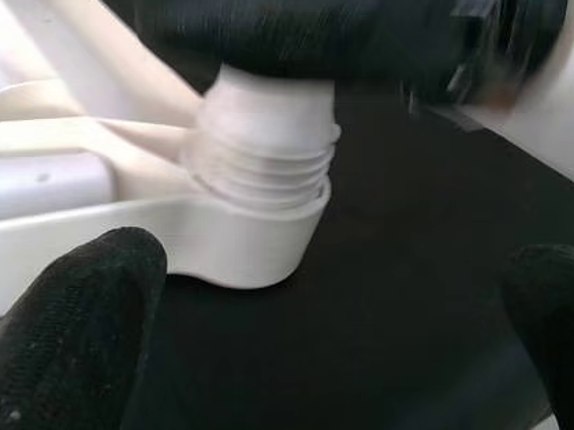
What's the z-distance of the spot at [58, 329] from the camera?
A. 67 millimetres B. 47 millimetres C. 32 millimetres
Answer:
A
What's the z-distance of the spot at [84, 384] from the camera?
A. 248 millimetres B. 37 millimetres C. 131 millimetres D. 69 millimetres
Answer:
D
What's the z-distance of the spot at [250, 156] from the camera?
A. 138 millimetres B. 199 millimetres
Answer:
B
What's the z-distance of the spot at [328, 126] from the camera?
A. 357 millimetres B. 203 millimetres
Answer:
B
